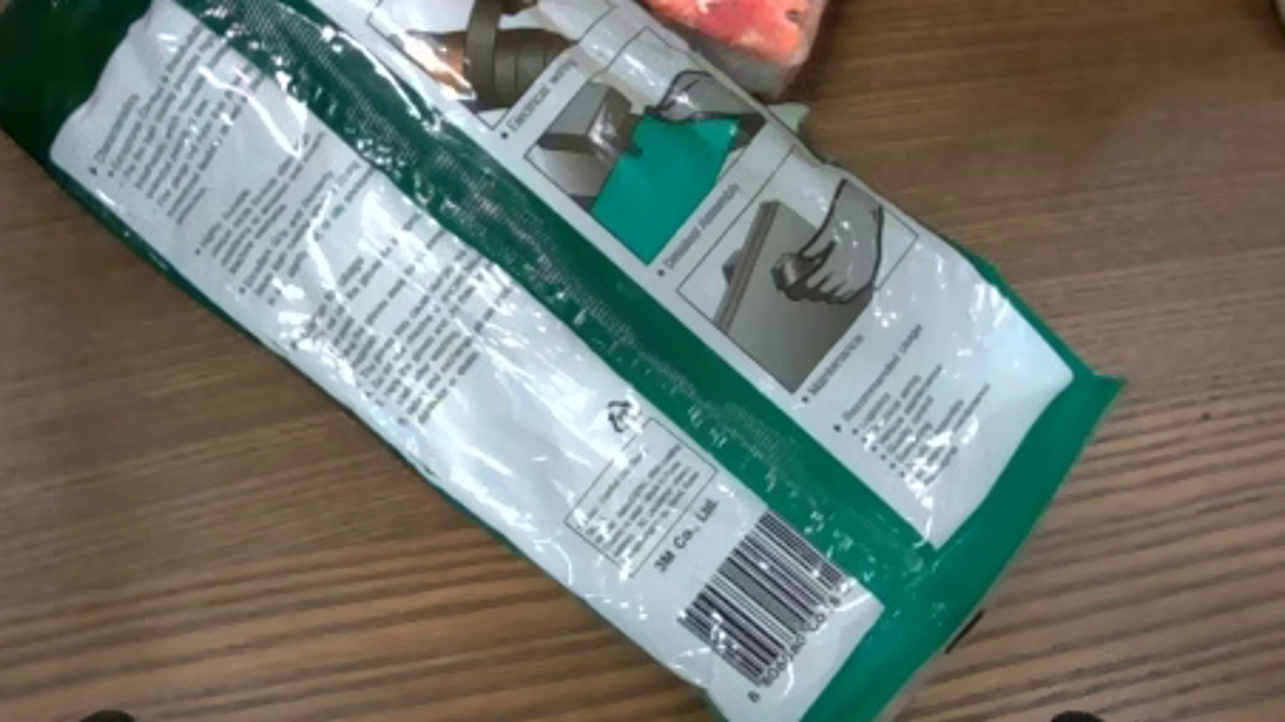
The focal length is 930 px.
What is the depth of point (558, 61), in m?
0.215
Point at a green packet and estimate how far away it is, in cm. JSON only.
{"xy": [513, 319], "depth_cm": 21.9}
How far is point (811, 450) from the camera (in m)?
0.227
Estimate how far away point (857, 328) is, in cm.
22.5
